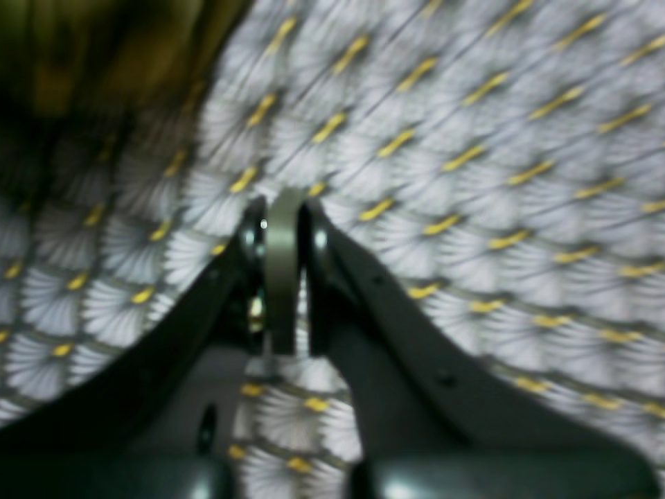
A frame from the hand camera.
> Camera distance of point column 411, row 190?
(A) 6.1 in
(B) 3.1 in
(A)
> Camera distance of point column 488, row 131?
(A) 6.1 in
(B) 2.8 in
(A)
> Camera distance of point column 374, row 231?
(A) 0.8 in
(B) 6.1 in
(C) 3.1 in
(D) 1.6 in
(B)
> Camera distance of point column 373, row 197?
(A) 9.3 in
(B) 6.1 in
(B)
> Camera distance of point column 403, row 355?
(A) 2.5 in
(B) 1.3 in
(A)
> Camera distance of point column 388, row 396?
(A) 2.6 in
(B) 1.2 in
(A)
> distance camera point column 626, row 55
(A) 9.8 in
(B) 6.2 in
(B)
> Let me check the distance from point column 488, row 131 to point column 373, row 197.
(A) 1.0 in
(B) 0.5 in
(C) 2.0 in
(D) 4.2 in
(C)
